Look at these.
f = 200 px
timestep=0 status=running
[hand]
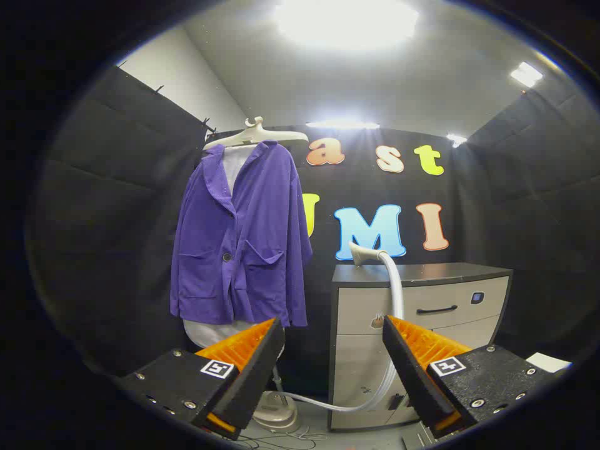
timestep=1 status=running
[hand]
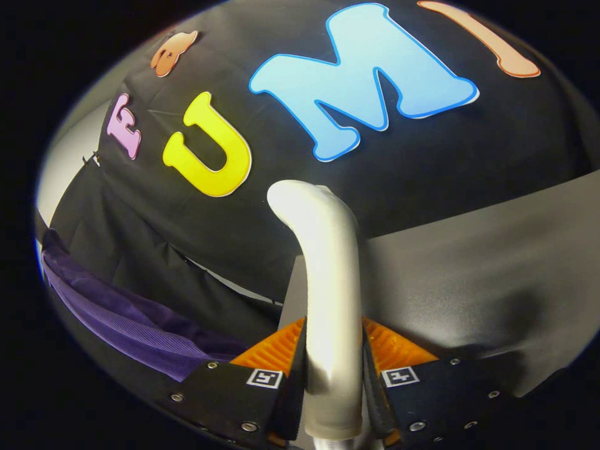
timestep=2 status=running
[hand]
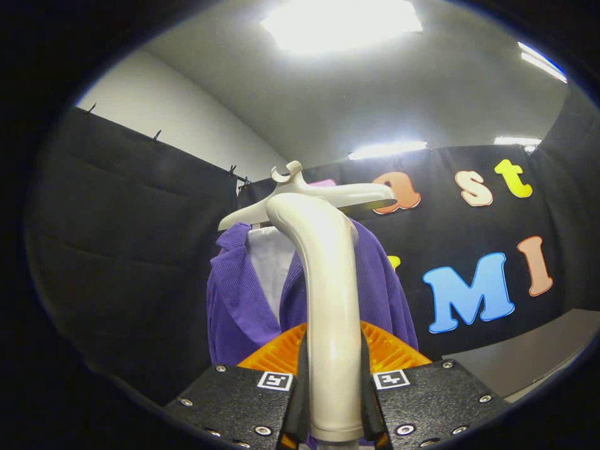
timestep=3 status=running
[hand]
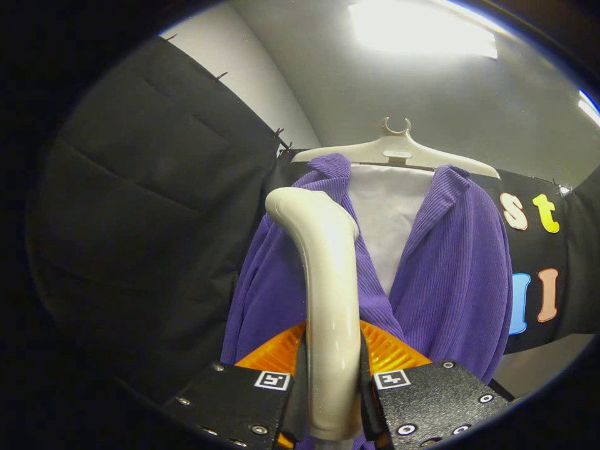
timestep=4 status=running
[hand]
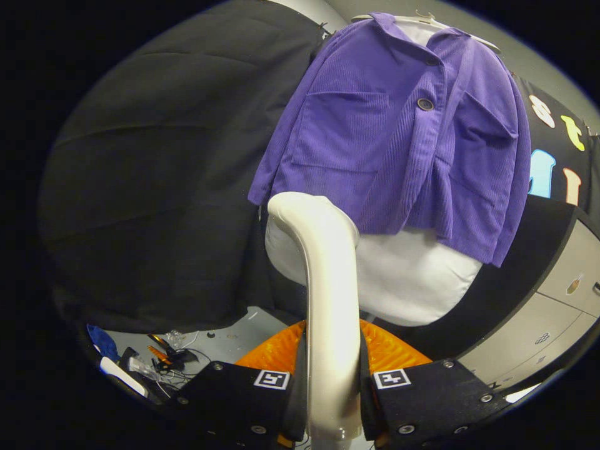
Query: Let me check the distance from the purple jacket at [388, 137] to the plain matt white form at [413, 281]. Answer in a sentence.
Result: In the real scene, the purple jacket at [388, 137] and the plain matt white form at [413, 281] are separated by 21.4 cm, point to point.
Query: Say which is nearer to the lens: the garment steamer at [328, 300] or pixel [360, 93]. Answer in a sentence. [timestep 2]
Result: Weighing the garment steamer at [328, 300] against pixel [360, 93] for camera distance, the nearer is the garment steamer at [328, 300].
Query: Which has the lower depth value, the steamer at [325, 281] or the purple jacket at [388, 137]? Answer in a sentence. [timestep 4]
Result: Looking at the steamer at [325, 281] and the purple jacket at [388, 137], what sits nearer the lens is the steamer.
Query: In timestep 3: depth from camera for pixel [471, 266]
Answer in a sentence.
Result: From where the picture was taken, pixel [471, 266] is about 16.0 cm away.
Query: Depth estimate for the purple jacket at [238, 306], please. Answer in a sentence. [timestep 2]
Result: From the lens, the purple jacket at [238, 306] is about 29.2 cm away.
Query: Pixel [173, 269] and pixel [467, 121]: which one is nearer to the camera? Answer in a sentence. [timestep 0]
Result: When pixel [173, 269] and pixel [467, 121] are compared by distance to the camera, the closer is pixel [173, 269].
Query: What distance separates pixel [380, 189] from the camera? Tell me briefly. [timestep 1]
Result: Pixel [380, 189] has a depth from the camera of 43.8 cm.
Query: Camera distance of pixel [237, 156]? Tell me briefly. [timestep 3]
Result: The range from the camera to pixel [237, 156] is 90.3 cm.
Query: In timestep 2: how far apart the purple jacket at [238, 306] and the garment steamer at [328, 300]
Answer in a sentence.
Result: The actual distance between the purple jacket at [238, 306] and the garment steamer at [328, 300] is close to 23.4 cm.
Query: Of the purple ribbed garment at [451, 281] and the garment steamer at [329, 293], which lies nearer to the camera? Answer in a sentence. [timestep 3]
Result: Of the purple ribbed garment at [451, 281] and the garment steamer at [329, 293], the one in front from the camera's view is the garment steamer.
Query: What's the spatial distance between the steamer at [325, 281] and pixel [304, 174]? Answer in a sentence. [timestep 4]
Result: The actual distance between the steamer at [325, 281] and pixel [304, 174] is close to 19.6 cm.
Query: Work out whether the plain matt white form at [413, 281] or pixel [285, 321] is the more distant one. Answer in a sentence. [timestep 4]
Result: Of the plain matt white form at [413, 281] and pixel [285, 321], the one sitting further away is pixel [285, 321].
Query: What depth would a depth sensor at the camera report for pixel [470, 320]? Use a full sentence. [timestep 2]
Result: The distance from the camera to pixel [470, 320] comes out to 47.1 cm.
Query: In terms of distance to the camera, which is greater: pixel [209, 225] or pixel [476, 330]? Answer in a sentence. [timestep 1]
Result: Comparing how far pixel [209, 225] and pixel [476, 330] are from the camera, the farther is pixel [209, 225].
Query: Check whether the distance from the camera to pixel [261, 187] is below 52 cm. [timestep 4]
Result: yes
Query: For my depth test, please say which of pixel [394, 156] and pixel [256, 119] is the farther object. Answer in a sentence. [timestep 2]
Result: Comparing pixel [394, 156] with pixel [256, 119], the object at greater depth is pixel [256, 119].
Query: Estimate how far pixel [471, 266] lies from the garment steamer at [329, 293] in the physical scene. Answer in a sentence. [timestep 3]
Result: A straight line from the garment steamer at [329, 293] to pixel [471, 266] would be 17.3 cm long.
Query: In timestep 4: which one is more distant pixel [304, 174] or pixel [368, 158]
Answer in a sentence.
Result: Between pixel [304, 174] and pixel [368, 158], the one lying at greater depth is pixel [304, 174].
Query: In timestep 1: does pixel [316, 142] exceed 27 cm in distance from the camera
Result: yes
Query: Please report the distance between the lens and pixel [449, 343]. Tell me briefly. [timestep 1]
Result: The distance between the lens and pixel [449, 343] is 8.8 cm.
